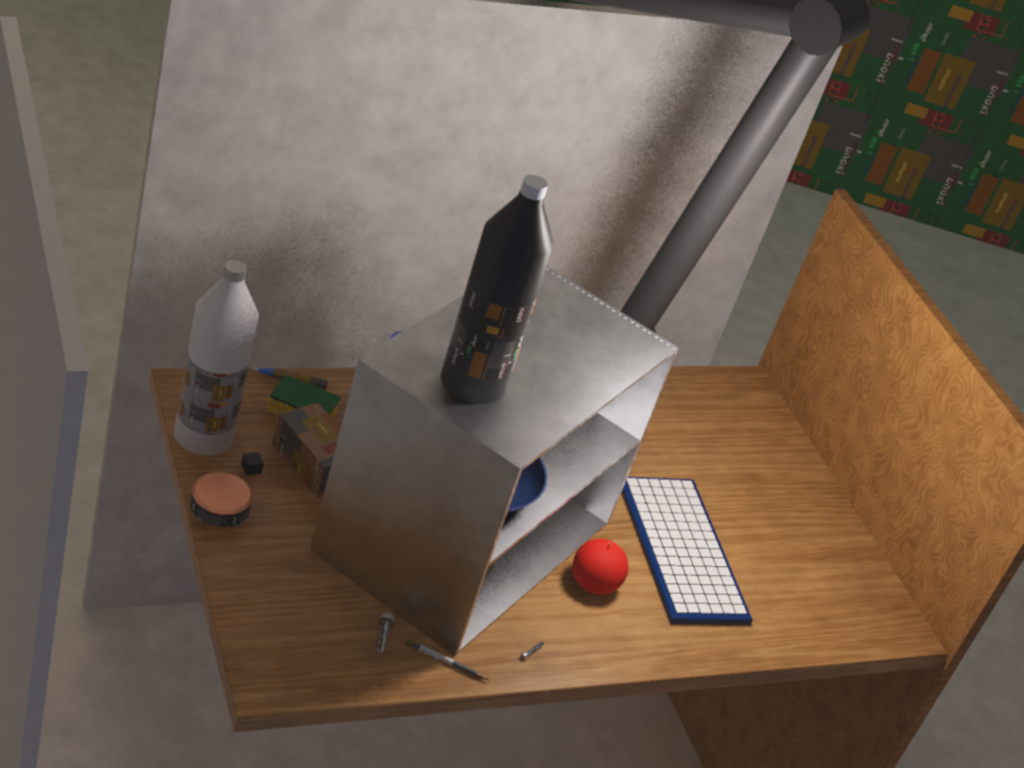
the keyboard seen at (684, 552) distance from viewpoint ... 2.5 meters
which farther the spot at pixel (702, 691) vs the pencil seen at (445, 659) ... the spot at pixel (702, 691)
farther of the spot at pixel (100, 411) and the sponge seen at (300, 397) ... the spot at pixel (100, 411)
estimated depth of the bottle seen at (216, 364) ... 2.3 meters
the spot at pixel (602, 320) z distance from camera ... 2.4 meters
depth offset the spot at pixel (839, 613) relative to the spot at pixel (464, 564) ... 0.4 meters
the pencil seen at (445, 659)–the keyboard seen at (684, 552) distance ... 0.5 meters
